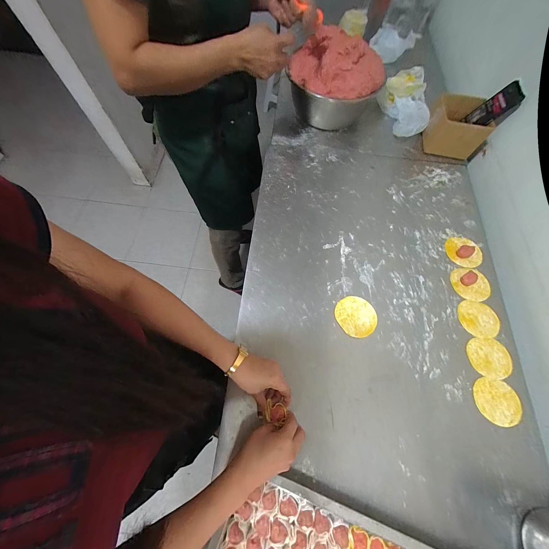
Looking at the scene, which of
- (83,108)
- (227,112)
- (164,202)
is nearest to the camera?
(227,112)

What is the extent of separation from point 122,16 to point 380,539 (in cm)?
98.3

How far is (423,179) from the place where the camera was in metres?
0.663

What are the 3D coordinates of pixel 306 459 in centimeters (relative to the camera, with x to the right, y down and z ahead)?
(5.7, 33.1, 42.0)

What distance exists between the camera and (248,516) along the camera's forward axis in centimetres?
36.1

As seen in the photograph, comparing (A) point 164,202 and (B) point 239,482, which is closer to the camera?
(B) point 239,482

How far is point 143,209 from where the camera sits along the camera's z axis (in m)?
1.490

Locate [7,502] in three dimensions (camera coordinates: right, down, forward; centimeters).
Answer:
(-13.9, 11.9, 12.3)

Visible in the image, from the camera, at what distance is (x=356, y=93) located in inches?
23.83

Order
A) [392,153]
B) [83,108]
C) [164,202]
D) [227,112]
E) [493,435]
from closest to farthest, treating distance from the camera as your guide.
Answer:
[493,435], [227,112], [392,153], [83,108], [164,202]

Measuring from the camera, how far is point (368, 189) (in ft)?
2.124

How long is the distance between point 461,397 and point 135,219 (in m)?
1.686

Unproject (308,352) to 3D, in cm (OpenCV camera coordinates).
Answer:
(7.0, 16.2, 49.0)

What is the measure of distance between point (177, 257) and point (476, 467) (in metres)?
1.436

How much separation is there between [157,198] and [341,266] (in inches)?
60.51

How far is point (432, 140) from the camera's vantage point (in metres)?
0.684

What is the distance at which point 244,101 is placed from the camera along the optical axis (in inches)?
23.94

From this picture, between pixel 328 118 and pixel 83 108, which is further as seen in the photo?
pixel 83 108

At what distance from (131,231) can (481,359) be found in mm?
1671

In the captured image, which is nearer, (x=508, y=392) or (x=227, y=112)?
(x=508, y=392)

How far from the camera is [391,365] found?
0.479 m

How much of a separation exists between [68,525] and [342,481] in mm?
418

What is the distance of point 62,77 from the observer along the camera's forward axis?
1142mm
